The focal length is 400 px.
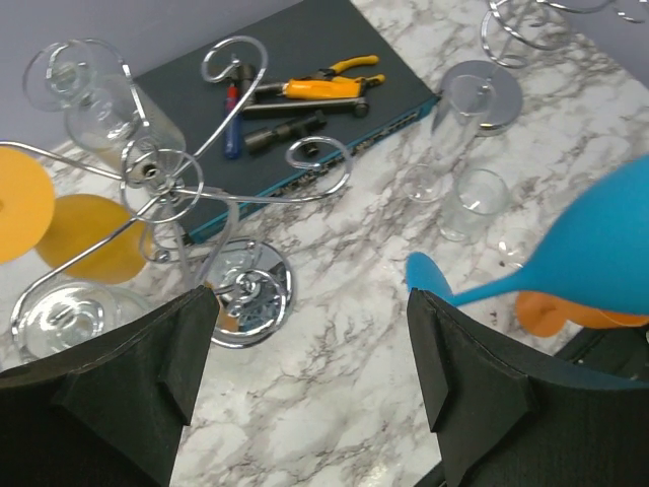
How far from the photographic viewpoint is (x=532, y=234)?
613 mm

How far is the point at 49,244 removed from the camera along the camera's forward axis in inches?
11.34

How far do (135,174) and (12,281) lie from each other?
0.473 metres

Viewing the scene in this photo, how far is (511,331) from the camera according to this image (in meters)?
0.565

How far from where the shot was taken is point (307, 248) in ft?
1.957

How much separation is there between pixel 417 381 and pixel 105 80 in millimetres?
488

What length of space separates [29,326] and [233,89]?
489 millimetres

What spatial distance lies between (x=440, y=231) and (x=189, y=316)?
1.762ft

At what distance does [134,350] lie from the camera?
8.8cm

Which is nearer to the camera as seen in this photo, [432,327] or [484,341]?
[484,341]

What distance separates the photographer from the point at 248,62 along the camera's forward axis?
25.47 inches

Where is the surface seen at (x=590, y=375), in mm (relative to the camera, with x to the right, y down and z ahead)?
(47, 23, 71)

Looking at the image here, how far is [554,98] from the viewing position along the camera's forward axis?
698 mm

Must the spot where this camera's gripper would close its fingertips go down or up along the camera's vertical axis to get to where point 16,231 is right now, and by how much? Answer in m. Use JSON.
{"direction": "up", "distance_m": 0.029}

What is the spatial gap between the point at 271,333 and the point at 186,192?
1.069 ft

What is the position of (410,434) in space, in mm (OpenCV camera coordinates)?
(108, 244, 518)

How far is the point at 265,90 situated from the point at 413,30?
1.085ft

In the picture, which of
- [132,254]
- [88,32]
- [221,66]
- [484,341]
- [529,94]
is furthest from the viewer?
[529,94]

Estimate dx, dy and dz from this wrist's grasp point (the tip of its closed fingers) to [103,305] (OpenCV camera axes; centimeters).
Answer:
(-12.4, 1.5, 8.2)

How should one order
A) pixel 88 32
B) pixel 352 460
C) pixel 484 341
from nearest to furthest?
pixel 484 341 < pixel 352 460 < pixel 88 32

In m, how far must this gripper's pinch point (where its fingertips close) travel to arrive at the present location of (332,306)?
0.425

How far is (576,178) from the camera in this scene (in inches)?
25.52

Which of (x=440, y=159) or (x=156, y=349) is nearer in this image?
(x=156, y=349)

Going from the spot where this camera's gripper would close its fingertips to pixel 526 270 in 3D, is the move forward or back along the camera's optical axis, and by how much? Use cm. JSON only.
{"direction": "forward", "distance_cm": 6.1}

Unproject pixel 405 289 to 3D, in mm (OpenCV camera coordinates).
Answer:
(113, 60, 580)

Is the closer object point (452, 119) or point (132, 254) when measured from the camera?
point (132, 254)

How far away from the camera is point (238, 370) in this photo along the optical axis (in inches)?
21.18
